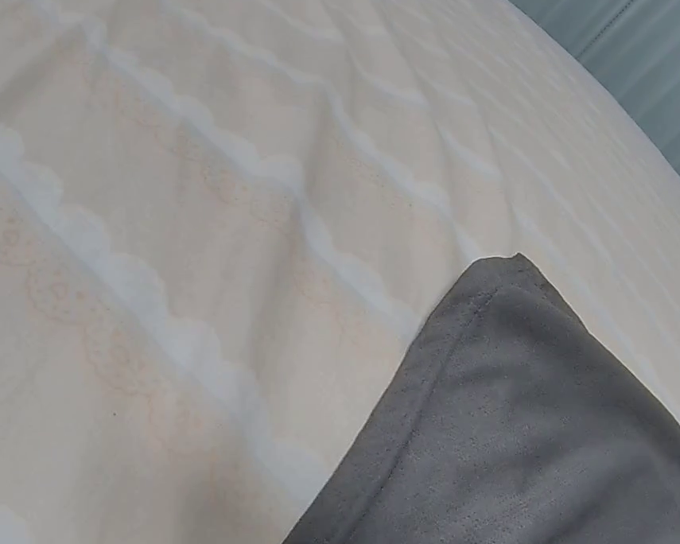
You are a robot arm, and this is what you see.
[request] Measure how far the surface at (637, 159) and the surface at (406, 496) are from each other. (in centimetres)
[reply] 78.3
[request] Which object has the greater depth, the surface at (281, 409) or the surface at (340, 187)?
[reply] surface at (340, 187)
[request] which of the surface at (637, 159) and the surface at (203, 194) does the camera see from farther away
[reply] surface at (637, 159)
[request] the surface at (58, 522) further from lens than the surface at (406, 496)
Return a boolean.
[reply] false
[request] Tell me how far it is between the surface at (203, 194) and the surface at (281, 409). (in centimetres)
[reply] 8.8
